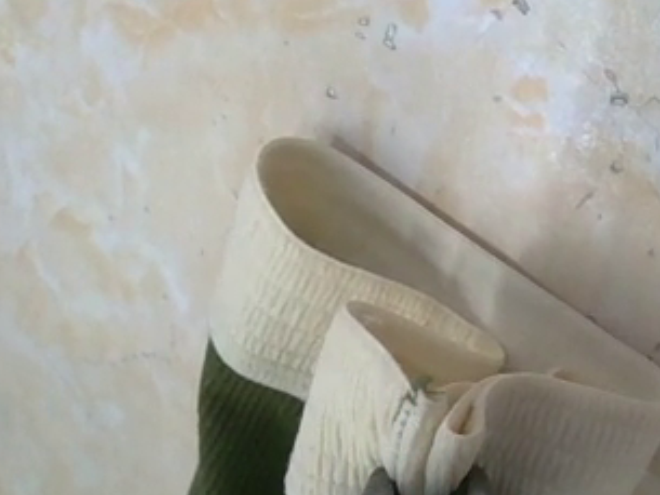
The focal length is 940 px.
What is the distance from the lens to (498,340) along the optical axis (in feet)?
0.51

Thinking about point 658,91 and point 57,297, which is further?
point 57,297

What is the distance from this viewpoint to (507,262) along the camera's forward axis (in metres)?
0.16

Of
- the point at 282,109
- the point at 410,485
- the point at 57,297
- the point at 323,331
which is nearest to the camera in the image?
the point at 410,485

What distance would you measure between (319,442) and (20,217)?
17.1 cm

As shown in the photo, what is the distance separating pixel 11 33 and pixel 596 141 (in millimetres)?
182

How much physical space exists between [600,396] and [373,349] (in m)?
0.04

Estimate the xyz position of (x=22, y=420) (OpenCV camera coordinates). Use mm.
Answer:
(-103, 60, 331)

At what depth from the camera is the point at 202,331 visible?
23.4 centimetres

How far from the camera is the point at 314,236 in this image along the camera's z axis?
17.6 centimetres

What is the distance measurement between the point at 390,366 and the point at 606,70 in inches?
2.14

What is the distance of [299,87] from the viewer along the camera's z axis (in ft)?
0.62

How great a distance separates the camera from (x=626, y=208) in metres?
0.14

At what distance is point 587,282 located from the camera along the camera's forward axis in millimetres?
147

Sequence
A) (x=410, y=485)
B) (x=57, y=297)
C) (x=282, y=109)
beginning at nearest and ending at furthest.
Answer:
(x=410, y=485), (x=282, y=109), (x=57, y=297)

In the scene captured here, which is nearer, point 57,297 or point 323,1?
point 323,1

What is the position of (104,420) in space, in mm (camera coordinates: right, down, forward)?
(-66, 52, 285)

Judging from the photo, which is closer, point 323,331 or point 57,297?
point 323,331

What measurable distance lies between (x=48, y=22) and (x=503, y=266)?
15.0cm

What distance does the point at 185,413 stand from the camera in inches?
9.88

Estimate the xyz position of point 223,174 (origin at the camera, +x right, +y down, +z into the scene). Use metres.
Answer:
(-0.022, -0.015, 0.214)

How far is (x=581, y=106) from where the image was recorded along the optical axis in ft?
0.47

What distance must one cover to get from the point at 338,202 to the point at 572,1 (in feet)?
0.19
